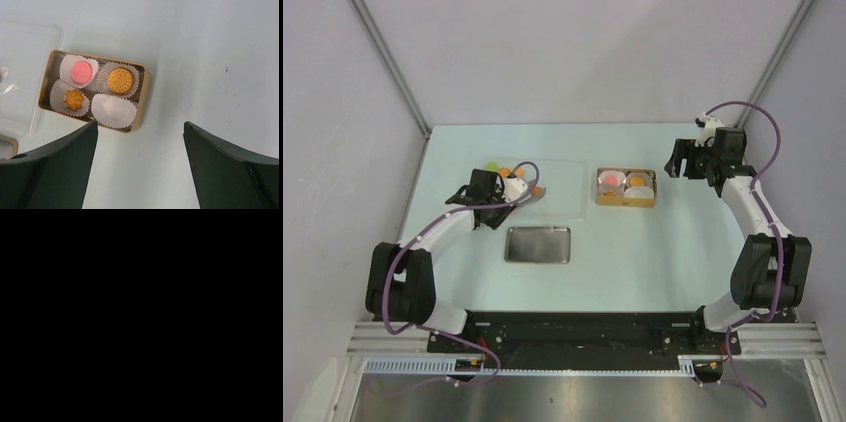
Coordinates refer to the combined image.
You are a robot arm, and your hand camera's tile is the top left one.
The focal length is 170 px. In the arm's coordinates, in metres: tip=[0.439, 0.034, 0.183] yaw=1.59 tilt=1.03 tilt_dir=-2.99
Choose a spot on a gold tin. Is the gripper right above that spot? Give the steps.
Gold tin: pixel (143, 100)
Spot straight below the gripper: (161, 125)
Gap right in the image ≈ -0.027 m
Gap up in the image ≈ 0.045 m
Image right, in the arm's axes = (cos(yaw), sin(yaw)) = (cos(1.59), sin(1.59)) = (-0.019, 1.000)
Image up, in the arm's axes = (-sin(yaw), cos(yaw)) = (-1.000, -0.019)
Move = gap right × image right + gap up × image up = -0.027 × (-0.019, 1.000) + 0.045 × (-1.000, -0.019) = (-0.044, -0.028) m
Target = tip + move = (0.439, 0.034) + (-0.044, -0.028) = (0.395, 0.006) m
Length of the move = √((-0.044)² + (-0.028)²) = 0.052 m
Lined up (within 0.02 m)? 0.052 ≥ 0.02, so no
